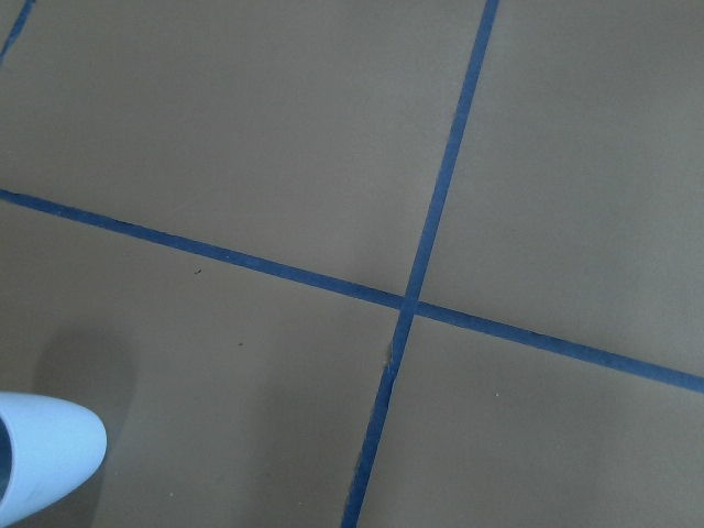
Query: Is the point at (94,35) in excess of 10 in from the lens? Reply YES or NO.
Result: YES
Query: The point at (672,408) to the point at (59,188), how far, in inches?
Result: ~18.8 in
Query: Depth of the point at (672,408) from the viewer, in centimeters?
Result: ~33.2 cm
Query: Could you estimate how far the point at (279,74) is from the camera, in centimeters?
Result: ~41.5 cm
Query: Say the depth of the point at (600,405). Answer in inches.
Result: ~13.2 in
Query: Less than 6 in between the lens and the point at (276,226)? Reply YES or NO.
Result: NO
